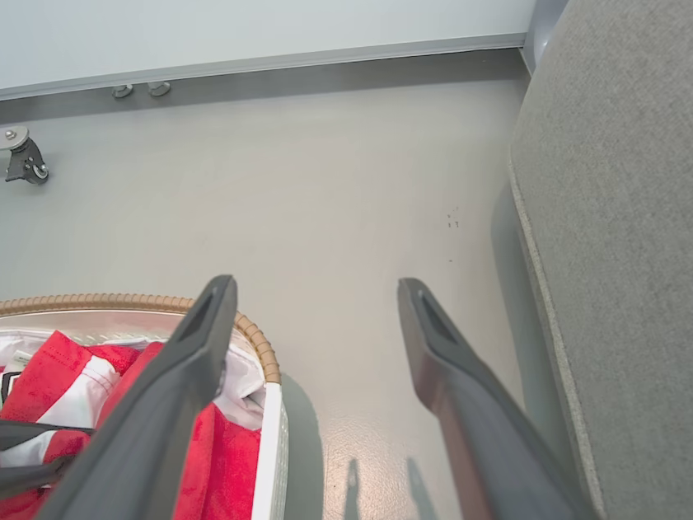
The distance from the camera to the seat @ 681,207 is 181 mm.
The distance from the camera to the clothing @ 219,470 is 245 mm.
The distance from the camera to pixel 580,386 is 260 mm.
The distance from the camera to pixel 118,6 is 491 mm.
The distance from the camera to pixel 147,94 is 671 mm.
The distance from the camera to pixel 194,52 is 550 mm.
